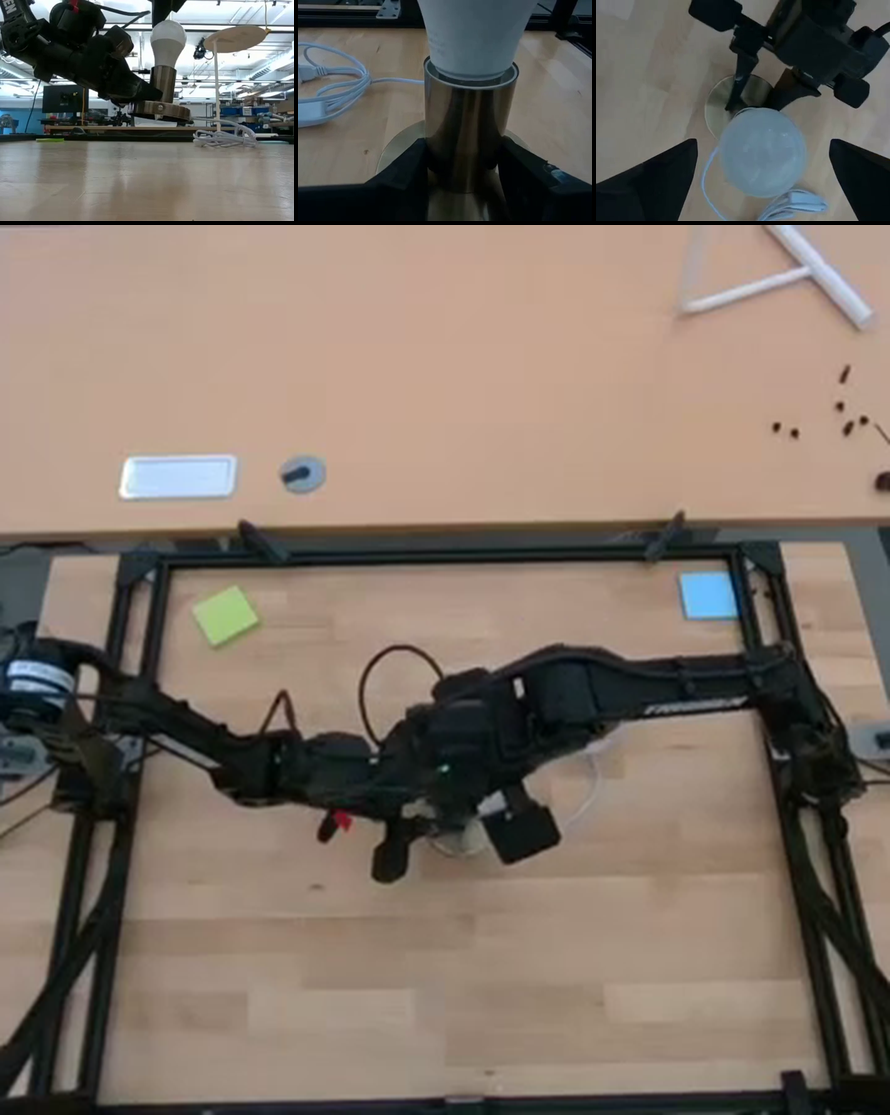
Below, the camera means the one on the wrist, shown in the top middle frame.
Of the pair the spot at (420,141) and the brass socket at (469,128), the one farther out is the spot at (420,141).
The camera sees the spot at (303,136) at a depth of 21.1 cm.
